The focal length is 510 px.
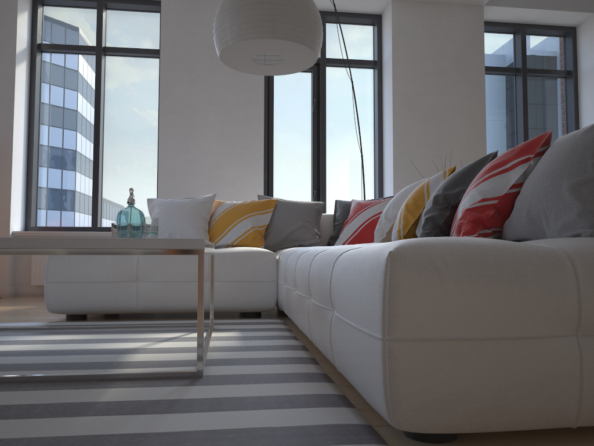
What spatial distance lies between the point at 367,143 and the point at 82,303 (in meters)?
3.60

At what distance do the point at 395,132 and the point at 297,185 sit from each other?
1.15 metres

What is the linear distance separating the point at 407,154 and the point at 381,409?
441cm

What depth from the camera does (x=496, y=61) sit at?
19.3 feet

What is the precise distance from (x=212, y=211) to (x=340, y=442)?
306 cm

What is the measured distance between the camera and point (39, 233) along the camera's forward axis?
4.76m

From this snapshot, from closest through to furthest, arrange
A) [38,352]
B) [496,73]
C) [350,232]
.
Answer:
[38,352] → [350,232] → [496,73]

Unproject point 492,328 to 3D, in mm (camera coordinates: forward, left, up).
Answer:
(1006, -382, -206)

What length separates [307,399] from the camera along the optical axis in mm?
1366

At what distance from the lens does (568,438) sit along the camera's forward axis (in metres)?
1.11

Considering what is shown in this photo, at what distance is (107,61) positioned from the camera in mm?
5323

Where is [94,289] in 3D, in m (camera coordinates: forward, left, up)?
(2.97, 1.17, -0.38)

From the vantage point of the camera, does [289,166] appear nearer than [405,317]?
No

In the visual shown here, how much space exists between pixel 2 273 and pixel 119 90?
2.11 metres

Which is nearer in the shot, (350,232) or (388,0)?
(350,232)

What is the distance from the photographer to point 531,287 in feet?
3.38

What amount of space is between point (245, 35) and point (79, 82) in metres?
3.39

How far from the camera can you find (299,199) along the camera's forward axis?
550 centimetres

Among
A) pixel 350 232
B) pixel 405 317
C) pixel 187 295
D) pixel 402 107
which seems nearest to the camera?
pixel 405 317

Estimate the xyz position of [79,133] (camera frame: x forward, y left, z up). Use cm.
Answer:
(525, 222, 91)

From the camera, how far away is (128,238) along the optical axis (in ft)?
5.26

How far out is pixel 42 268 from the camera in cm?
473
